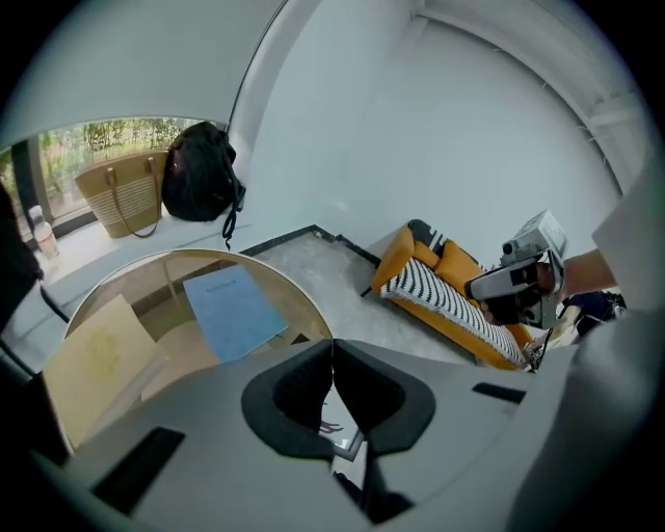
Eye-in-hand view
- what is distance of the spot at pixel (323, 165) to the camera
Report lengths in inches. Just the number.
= 44.6
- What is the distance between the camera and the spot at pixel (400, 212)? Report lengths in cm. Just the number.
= 140.5
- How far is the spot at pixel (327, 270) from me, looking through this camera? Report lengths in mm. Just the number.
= 1324
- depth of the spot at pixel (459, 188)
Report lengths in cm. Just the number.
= 110.5
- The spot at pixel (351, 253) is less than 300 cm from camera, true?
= Yep
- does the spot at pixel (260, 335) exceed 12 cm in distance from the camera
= Yep
